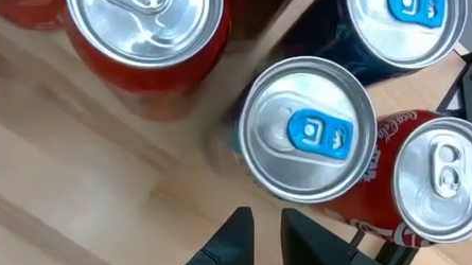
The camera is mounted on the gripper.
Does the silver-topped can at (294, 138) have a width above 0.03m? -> Yes
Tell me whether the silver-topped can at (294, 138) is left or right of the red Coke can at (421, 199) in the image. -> Left
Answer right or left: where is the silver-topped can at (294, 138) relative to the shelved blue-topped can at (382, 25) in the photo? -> Left
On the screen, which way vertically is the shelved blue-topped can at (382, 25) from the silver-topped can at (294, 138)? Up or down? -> Up
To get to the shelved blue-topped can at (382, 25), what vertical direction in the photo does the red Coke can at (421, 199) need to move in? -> Up
